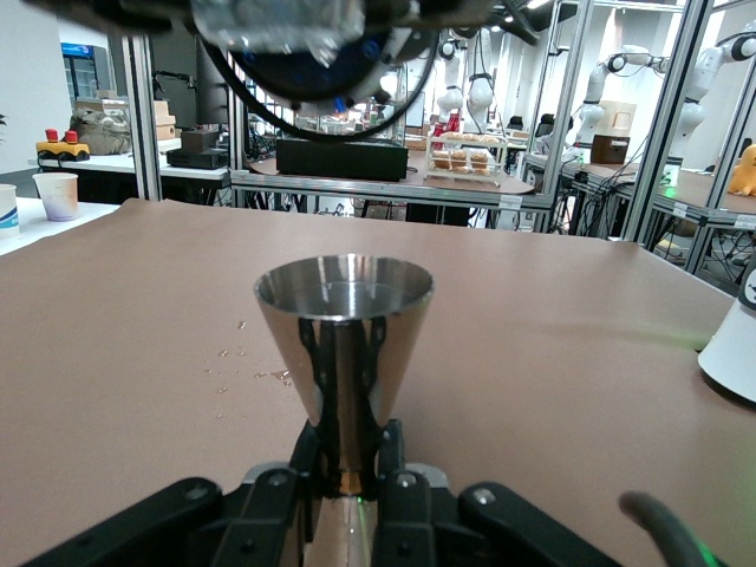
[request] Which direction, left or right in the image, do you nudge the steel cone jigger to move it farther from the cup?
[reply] right
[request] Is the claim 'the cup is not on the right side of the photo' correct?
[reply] yes
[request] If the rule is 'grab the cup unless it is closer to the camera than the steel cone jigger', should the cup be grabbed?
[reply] yes
